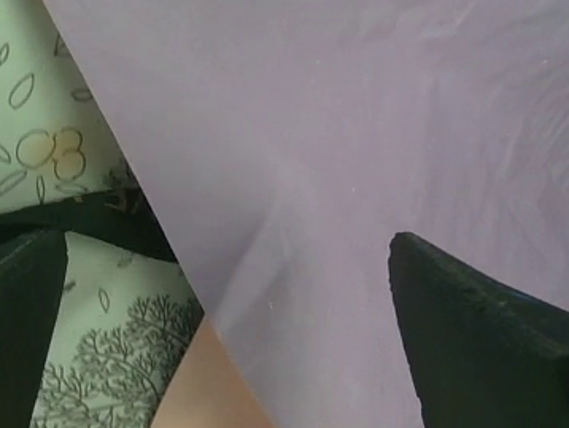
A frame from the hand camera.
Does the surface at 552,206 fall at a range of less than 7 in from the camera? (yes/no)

No

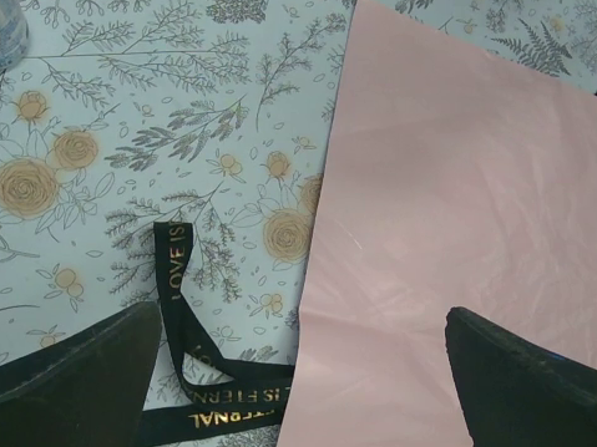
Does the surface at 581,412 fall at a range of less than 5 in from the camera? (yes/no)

Yes

